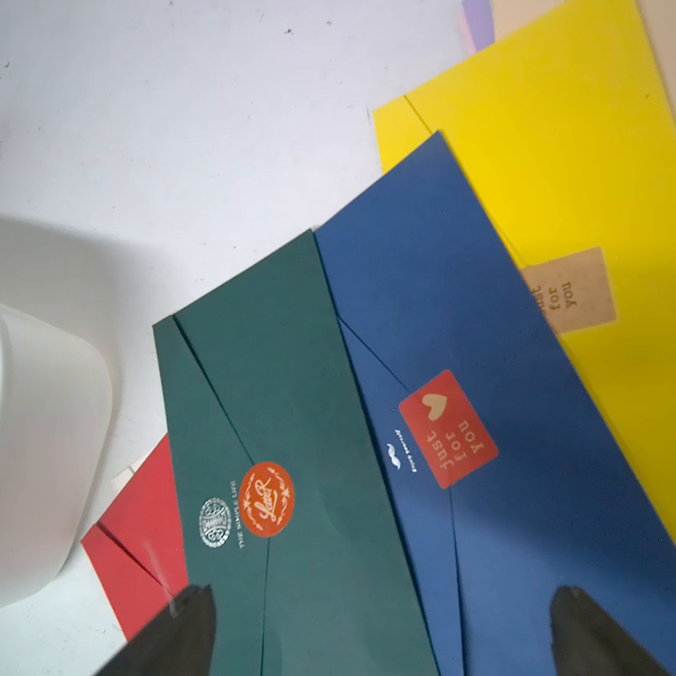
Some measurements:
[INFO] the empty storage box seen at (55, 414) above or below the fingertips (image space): above
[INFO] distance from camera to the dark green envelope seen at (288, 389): 19.8 cm
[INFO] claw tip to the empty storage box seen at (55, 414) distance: 20.8 cm
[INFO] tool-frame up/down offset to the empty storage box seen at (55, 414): down 2.8 cm
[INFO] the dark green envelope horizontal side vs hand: left
